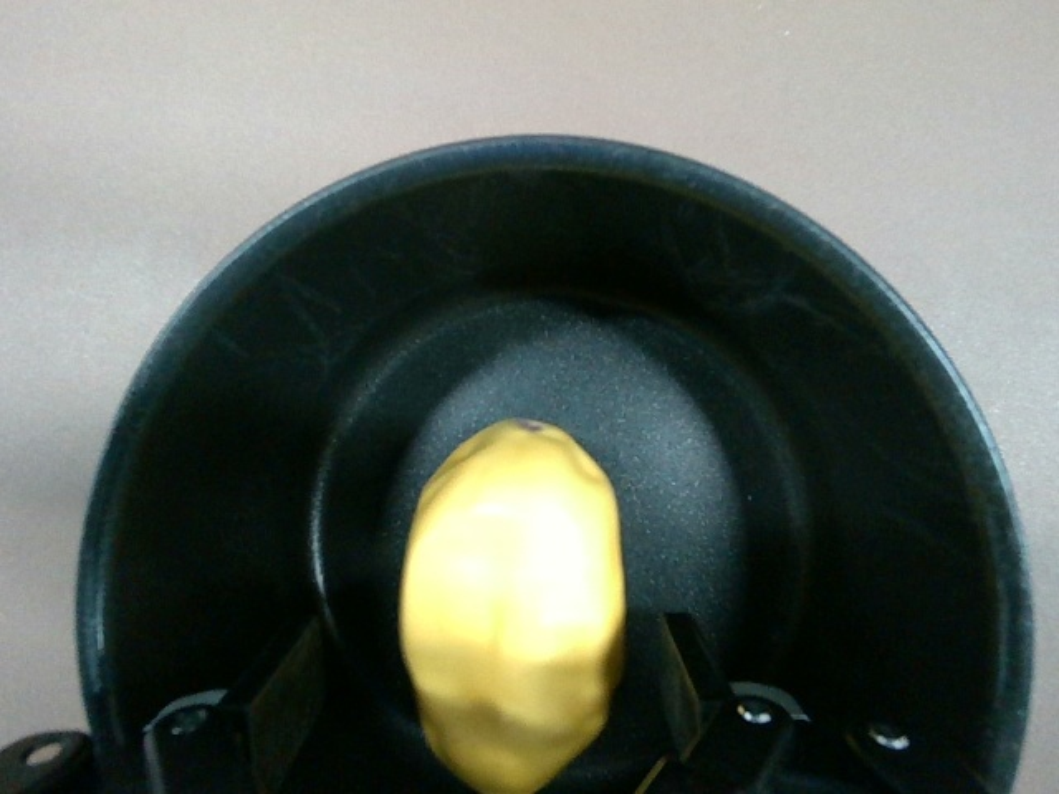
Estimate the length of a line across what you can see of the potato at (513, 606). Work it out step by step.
True size ≈ 5.3 cm
Opposite edges: (399, 606), (624, 606)
Apparent size = 624 - 399 = 225 px
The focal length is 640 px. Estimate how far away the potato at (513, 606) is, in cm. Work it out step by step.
Distance = focal length × true size / apparent size = 640 × 5.3 / 225 = 15.1 cm
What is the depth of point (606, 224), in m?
0.140
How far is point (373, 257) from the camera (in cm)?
14.5
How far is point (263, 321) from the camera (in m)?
0.139
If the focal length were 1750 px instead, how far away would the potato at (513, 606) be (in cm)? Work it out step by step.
Distance = focal length × true size / apparent size = 1750 × 5.3 / 225 = 41.2 cm
